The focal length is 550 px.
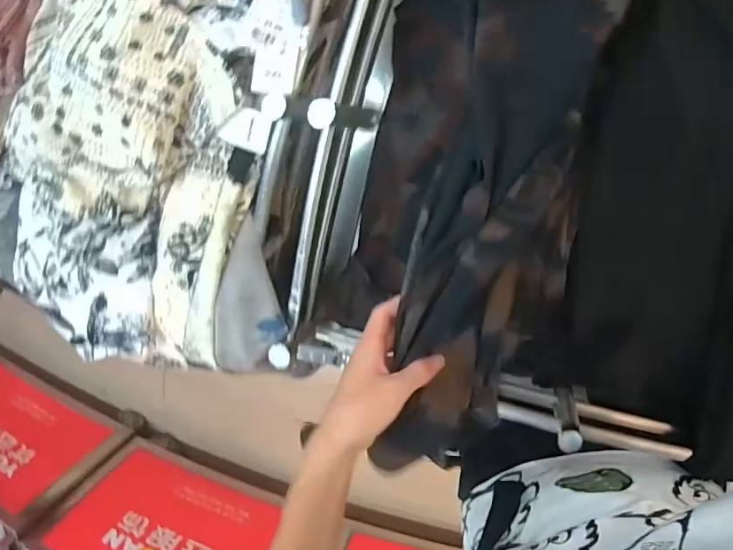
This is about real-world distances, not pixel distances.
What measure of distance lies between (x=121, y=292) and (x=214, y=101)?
210 millimetres

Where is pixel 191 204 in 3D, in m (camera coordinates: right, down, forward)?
(-0.180, -0.069, 0.529)

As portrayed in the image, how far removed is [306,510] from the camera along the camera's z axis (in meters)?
0.407

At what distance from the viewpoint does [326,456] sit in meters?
0.418

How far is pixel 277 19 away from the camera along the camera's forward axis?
18.05 inches

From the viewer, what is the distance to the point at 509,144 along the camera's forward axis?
44.6 centimetres

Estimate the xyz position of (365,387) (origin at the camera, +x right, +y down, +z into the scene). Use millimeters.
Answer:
(-2, 93, 452)

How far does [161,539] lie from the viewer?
1.243 meters

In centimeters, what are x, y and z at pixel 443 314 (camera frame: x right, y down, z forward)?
(6.9, 3.5, 48.6)

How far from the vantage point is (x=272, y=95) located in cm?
47.8

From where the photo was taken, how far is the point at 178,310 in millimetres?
536

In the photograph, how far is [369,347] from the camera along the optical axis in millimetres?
468

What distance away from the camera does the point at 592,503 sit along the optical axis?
0.455 m

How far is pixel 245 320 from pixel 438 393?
198 millimetres
